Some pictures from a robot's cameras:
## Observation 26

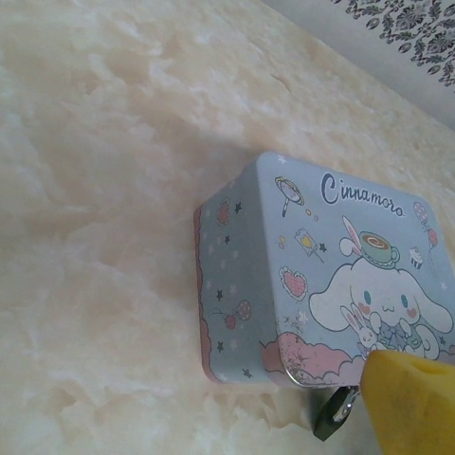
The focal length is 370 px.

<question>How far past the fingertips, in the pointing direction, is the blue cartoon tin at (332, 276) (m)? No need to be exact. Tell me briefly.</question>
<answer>0.11 meters or so.</answer>
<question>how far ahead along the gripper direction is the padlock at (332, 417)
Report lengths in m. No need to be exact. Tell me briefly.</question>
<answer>Something like 0.09 meters.</answer>
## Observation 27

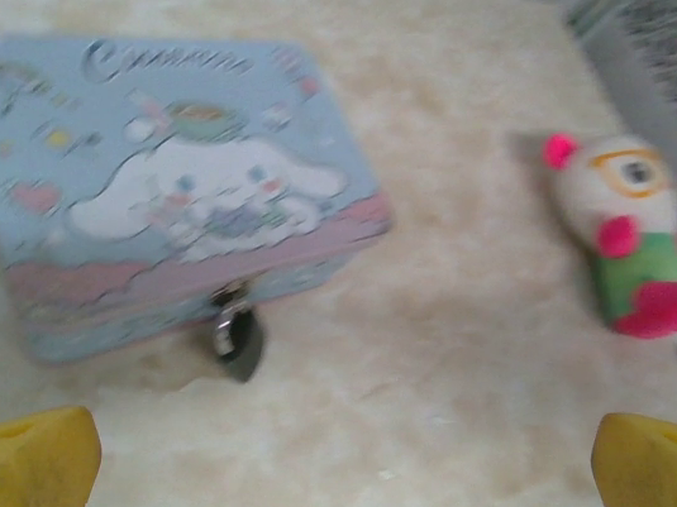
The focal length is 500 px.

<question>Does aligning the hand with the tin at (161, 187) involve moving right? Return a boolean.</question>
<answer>false</answer>
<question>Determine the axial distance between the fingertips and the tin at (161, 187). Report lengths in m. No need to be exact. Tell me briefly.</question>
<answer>0.13 meters forward.</answer>
